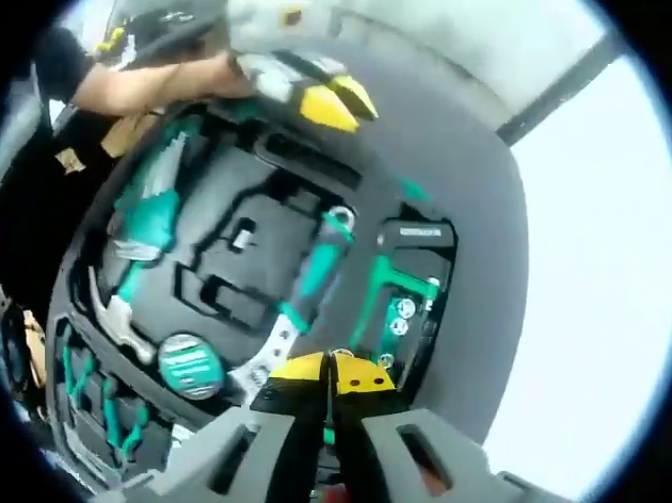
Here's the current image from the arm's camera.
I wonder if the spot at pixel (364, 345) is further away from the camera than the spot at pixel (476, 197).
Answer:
nope
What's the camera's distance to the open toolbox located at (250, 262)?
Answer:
approx. 6.5 in
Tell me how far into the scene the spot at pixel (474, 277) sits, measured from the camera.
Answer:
approx. 9.4 in
